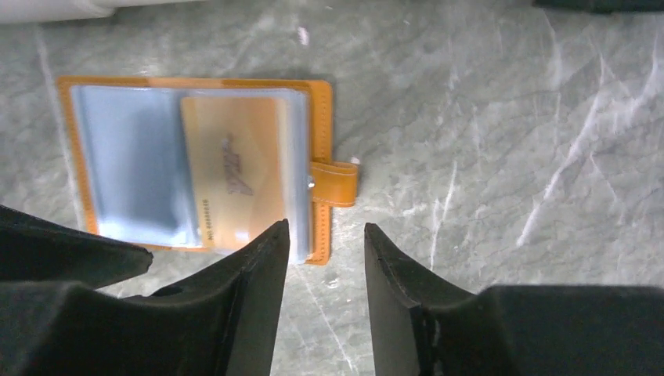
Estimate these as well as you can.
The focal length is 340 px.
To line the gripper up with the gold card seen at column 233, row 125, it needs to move 47 mm left.
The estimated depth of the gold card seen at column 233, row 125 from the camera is 172 mm.
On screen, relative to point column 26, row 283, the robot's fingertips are higher.
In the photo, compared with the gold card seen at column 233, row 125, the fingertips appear lower.
